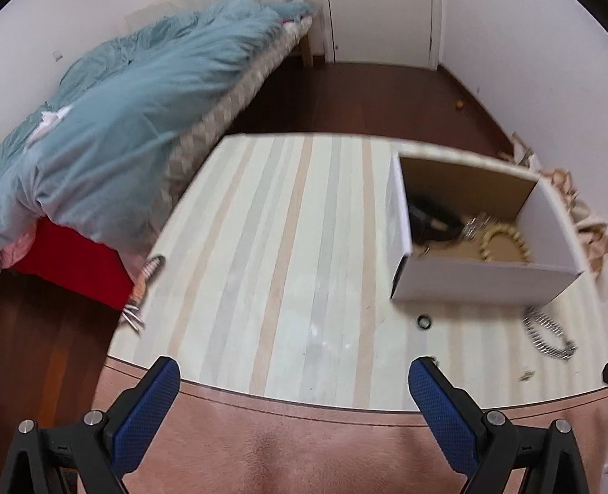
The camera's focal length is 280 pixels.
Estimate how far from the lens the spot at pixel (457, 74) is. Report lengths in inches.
59.0 inches
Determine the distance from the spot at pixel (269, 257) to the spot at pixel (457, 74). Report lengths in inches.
82.8 inches
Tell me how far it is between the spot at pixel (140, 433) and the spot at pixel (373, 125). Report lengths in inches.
55.5 inches
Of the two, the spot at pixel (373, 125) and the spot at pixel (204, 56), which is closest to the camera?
The spot at pixel (204, 56)
